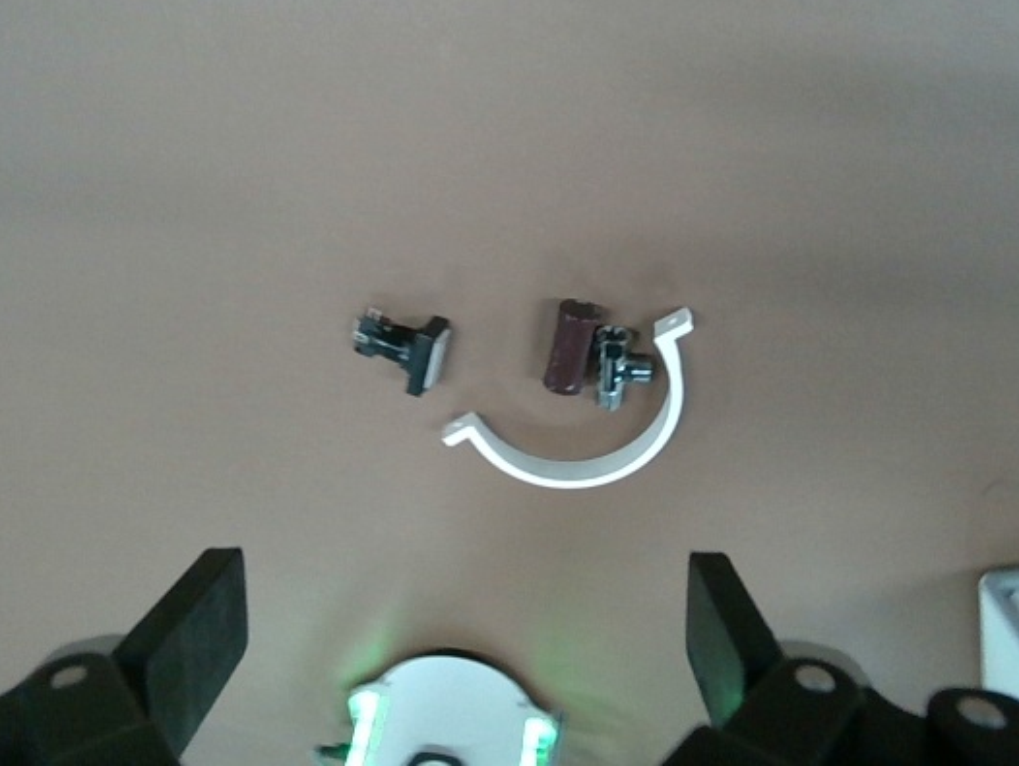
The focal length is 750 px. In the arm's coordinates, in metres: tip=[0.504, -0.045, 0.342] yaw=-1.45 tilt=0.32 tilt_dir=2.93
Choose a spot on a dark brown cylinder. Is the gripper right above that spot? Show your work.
Dark brown cylinder: at (578, 320)
Spot straight below the gripper: (555, 195)
Error right in the image ≈ 0.017 m
Error up in the image ≈ -0.080 m
Image right, in the arm's axes = (cos(yaw), sin(yaw)) = (cos(-1.45), sin(-1.45)) = (0.121, -0.993)
Image up, in the arm's axes = (-sin(yaw), cos(yaw)) = (0.993, 0.121)
Move = error right * image right + error up * image up = 0.017 * (0.121, -0.993) + (-0.080) * (0.993, 0.121) = (-0.077, -0.027) m
Goal = tip + move = (0.504, -0.045) + (-0.077, -0.027) = (0.427, -0.072) m
Distance to move = sqrt((-0.077)^2 + (-0.027)^2) = 0.082 m
Lined up (within 0.02 m)? 0.082 >= 0.02, so no
